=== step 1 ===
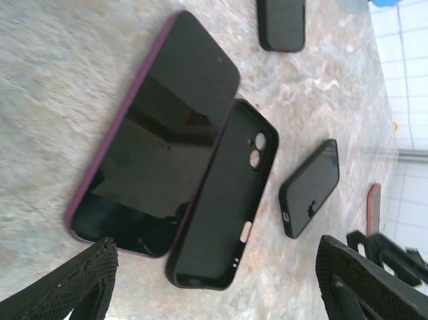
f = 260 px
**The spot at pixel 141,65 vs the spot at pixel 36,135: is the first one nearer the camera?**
No.

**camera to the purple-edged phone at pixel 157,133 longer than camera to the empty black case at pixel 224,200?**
No.

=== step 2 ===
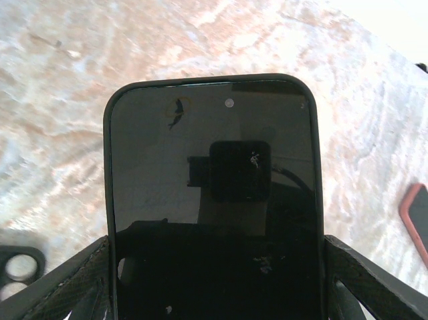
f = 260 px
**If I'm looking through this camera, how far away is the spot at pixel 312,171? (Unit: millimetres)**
Approx. 87 mm.

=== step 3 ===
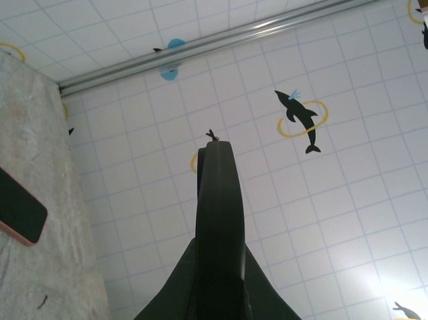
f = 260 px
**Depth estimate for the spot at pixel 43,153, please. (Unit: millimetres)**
Approx. 504 mm.

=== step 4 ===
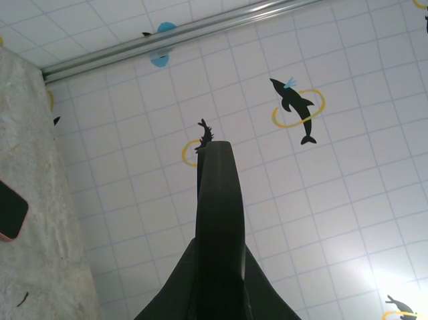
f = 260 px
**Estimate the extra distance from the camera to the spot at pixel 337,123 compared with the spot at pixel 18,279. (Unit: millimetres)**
Approx. 252 mm.

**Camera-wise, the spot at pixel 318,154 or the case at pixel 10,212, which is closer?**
The case at pixel 10,212.

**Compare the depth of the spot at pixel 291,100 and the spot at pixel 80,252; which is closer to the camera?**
The spot at pixel 80,252.

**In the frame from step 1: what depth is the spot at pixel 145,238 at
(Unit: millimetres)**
Approx. 156 mm.

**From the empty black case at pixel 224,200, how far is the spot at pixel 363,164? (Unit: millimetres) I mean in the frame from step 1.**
Approx. 447 mm.

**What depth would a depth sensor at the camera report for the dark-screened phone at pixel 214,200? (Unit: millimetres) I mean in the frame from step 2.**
Approx. 87 mm.

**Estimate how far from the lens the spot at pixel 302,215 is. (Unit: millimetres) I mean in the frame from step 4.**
Approx. 630 mm.

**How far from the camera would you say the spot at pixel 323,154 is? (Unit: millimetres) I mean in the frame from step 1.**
Approx. 340 mm.

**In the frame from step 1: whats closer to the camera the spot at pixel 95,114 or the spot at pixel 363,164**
The spot at pixel 95,114.

